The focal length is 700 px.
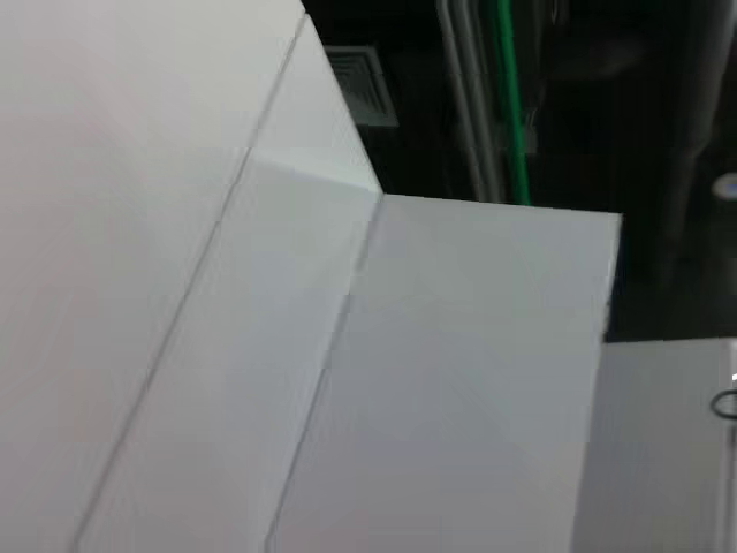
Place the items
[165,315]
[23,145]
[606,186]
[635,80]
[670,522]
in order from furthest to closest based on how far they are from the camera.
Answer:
[606,186] → [635,80] → [670,522] → [165,315] → [23,145]

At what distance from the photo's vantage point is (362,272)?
1093 millimetres

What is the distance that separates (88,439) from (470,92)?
7.033 ft

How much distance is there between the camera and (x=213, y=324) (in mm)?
769

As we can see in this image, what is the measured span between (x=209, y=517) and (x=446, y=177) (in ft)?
8.66

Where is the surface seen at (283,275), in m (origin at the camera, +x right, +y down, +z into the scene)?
(-0.099, -0.005, 0.897)

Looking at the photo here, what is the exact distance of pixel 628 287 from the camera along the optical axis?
4043mm

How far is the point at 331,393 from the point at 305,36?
1.598ft

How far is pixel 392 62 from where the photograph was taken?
2.67 metres

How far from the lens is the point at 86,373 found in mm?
599

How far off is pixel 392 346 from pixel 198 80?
0.49m

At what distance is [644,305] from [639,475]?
9.175 ft

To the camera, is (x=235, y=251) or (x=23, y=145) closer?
(x=23, y=145)

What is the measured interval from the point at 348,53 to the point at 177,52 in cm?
215.1

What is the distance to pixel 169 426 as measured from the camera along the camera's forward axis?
715 mm

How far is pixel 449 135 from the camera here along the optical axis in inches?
116.81

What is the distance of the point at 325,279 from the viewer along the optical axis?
100.6 cm

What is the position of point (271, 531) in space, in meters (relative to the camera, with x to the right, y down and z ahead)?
(-0.117, 0.329, 0.922)

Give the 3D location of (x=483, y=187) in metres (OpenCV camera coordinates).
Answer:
(0.536, -0.407, 3.078)

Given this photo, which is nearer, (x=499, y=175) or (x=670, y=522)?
(x=670, y=522)

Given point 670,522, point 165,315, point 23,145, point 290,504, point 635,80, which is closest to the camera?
point 23,145

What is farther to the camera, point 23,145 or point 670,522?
point 670,522

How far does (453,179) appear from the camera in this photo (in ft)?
10.67
